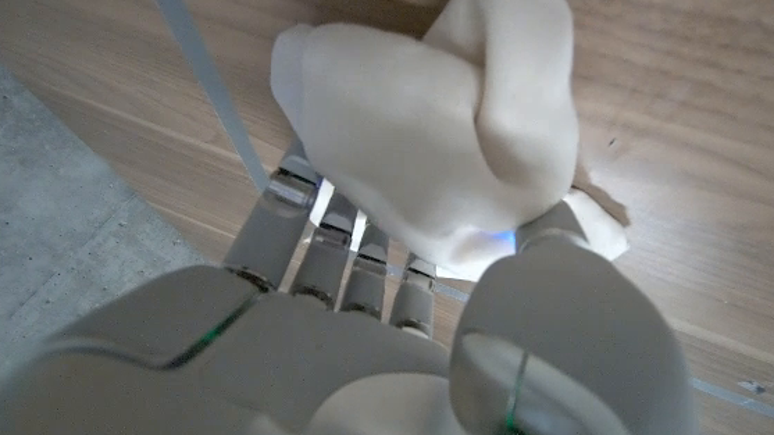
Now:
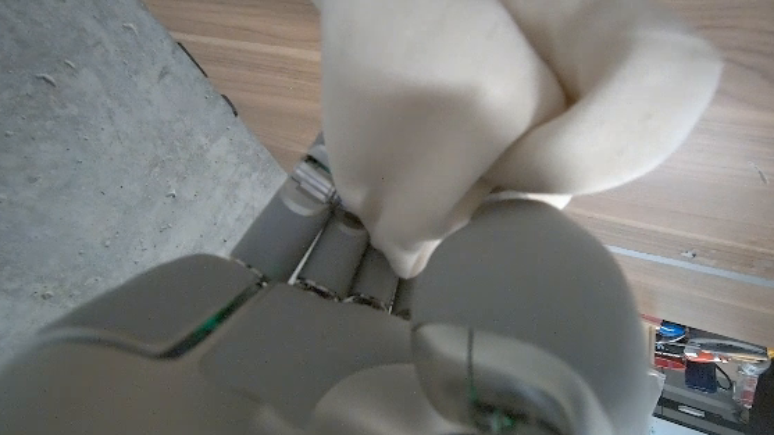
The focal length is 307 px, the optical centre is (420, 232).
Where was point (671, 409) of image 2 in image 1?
out of view
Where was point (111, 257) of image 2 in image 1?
out of view
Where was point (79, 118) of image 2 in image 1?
out of view
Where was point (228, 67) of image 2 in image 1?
out of view
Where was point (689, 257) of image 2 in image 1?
[754, 392]
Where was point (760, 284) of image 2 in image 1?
out of view
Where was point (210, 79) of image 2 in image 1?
out of view
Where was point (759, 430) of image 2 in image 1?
out of view
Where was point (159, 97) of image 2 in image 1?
out of view
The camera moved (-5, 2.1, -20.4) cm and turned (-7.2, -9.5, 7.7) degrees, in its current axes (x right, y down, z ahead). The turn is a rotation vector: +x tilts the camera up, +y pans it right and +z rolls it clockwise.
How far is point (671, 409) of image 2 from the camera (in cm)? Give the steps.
Same point in image 1: out of view, so can't triangulate
Estimated depth ≈ 178.1 cm
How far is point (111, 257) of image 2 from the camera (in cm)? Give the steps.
Same point in image 1: out of view, so can't triangulate
Estimated depth ≈ 34.1 cm
